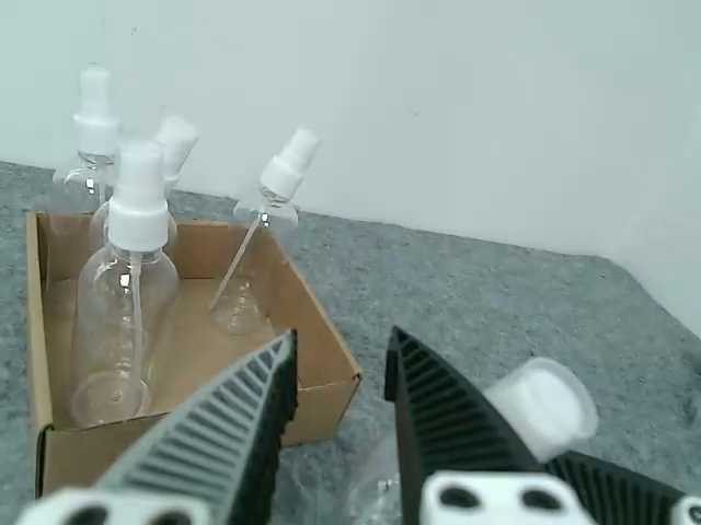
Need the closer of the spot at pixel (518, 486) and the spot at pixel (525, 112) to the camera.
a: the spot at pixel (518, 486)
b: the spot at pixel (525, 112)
a
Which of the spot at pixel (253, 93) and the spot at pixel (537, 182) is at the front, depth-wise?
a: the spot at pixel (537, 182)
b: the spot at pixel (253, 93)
b
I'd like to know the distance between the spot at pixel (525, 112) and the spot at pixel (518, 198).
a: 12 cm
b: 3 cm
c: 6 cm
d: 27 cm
a
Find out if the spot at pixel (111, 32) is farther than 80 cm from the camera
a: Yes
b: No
b
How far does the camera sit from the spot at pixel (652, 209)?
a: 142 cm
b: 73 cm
b
